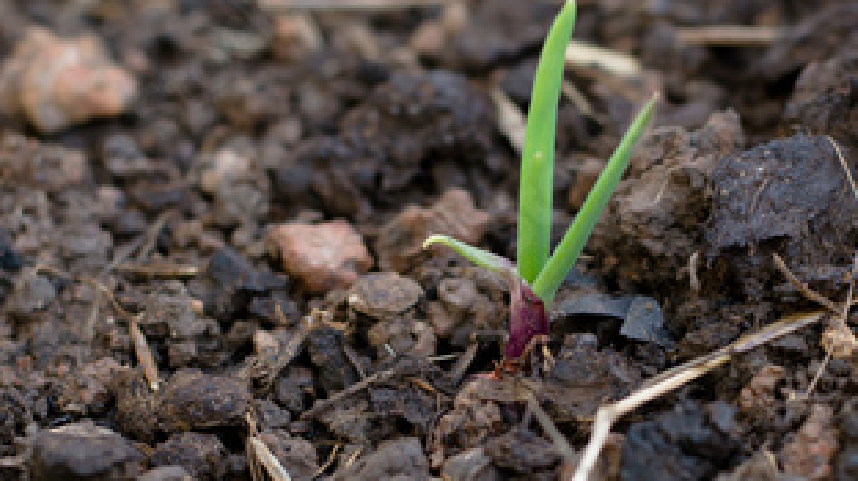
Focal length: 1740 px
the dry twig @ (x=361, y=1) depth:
0.39 meters
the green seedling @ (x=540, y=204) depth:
0.28 meters
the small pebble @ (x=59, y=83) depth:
0.36 meters
